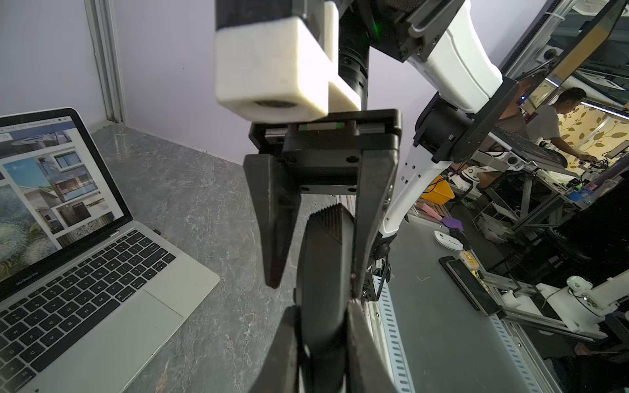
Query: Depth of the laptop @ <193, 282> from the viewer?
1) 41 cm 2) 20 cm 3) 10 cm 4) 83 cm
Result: 1) 41 cm
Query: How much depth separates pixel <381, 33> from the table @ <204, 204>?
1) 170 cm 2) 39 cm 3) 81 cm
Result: 2) 39 cm
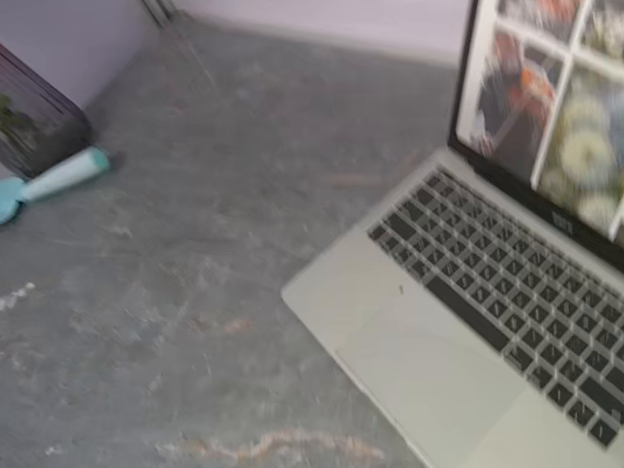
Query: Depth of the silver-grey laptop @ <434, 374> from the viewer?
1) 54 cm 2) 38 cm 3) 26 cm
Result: 2) 38 cm
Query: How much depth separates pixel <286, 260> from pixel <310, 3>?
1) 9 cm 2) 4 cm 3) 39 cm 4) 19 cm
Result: 4) 19 cm
